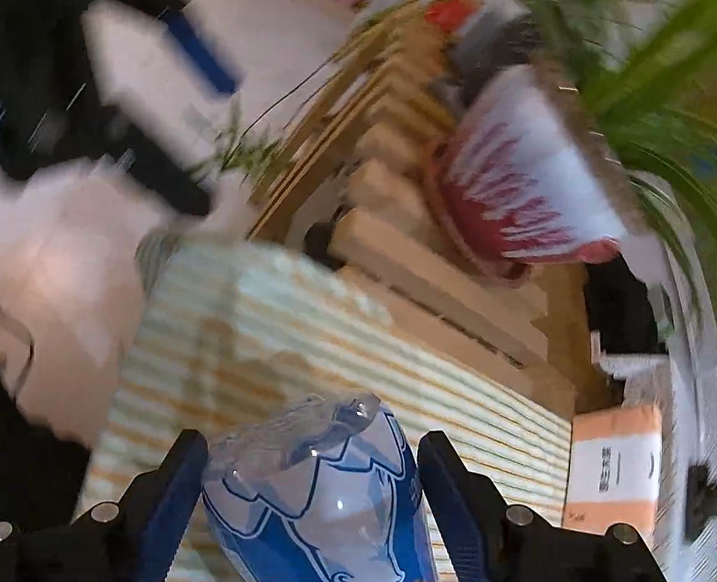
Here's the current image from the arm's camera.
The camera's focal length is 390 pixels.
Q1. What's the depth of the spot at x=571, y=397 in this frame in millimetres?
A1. Somewhere near 937 mm.

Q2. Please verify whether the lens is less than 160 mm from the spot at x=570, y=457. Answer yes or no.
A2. No

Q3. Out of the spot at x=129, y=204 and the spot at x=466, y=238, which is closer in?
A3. The spot at x=466, y=238 is closer.

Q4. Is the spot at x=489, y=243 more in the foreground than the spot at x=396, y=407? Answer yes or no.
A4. No

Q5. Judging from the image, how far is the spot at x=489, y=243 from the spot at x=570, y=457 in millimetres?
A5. Around 205 mm, point to point.

